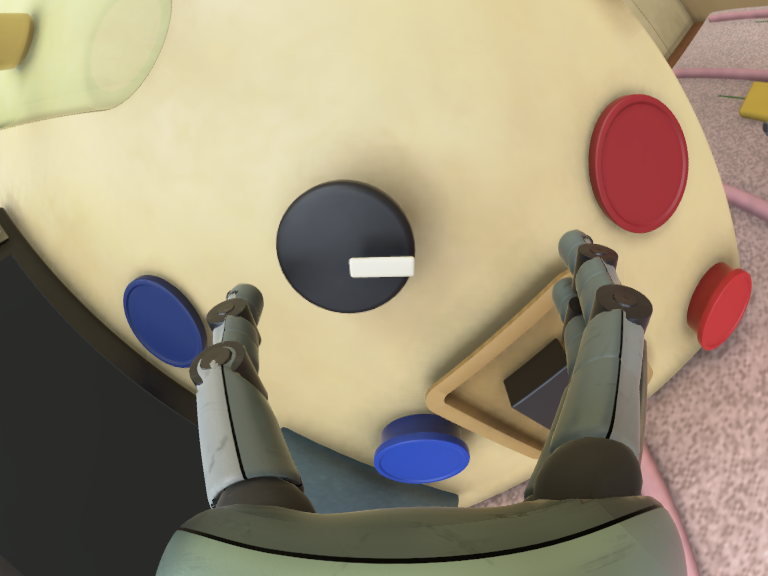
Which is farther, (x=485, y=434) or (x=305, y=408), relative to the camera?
(x=305, y=408)

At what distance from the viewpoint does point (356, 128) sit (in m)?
0.16

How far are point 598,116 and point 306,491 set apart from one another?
39.1 centimetres

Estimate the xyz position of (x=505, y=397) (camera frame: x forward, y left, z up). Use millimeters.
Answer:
(255, -112, -101)

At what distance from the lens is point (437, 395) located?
0.749ft

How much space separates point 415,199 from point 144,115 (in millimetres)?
209

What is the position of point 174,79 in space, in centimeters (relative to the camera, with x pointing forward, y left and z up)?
(13.9, 14.3, 14.2)

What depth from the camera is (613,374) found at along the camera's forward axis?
4.4 cm

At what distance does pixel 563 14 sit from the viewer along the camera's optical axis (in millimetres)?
111

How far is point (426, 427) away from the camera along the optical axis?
0.26m

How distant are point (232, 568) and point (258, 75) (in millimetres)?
210

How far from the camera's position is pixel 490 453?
310 mm

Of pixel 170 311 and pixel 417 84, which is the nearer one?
pixel 417 84

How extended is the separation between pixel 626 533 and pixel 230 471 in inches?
2.57

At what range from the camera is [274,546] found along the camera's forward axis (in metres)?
0.03

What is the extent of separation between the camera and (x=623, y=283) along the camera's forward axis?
19.7 centimetres

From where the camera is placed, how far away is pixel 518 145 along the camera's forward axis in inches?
6.21

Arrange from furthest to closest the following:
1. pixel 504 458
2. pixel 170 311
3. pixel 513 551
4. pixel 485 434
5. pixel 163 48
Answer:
pixel 504 458 → pixel 485 434 → pixel 170 311 → pixel 163 48 → pixel 513 551

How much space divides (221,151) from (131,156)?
0.09 metres

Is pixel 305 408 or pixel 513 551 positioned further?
pixel 305 408

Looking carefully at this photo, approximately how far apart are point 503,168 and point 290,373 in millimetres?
232

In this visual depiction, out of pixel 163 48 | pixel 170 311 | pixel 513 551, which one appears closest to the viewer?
pixel 513 551

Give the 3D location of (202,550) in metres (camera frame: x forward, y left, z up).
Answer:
(0.025, 0.025, -0.036)
